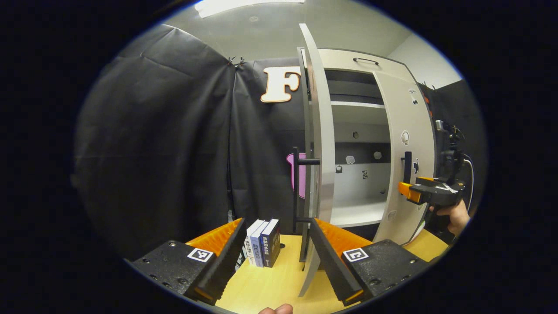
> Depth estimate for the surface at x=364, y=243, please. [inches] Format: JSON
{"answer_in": 2.9}
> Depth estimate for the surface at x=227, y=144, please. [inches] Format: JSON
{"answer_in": 27.6}
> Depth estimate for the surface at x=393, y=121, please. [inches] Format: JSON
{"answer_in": 12.1}
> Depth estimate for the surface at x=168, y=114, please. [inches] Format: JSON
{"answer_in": 14.5}
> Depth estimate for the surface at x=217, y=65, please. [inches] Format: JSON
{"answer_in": 22.1}
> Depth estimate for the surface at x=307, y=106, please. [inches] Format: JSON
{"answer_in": 14.7}
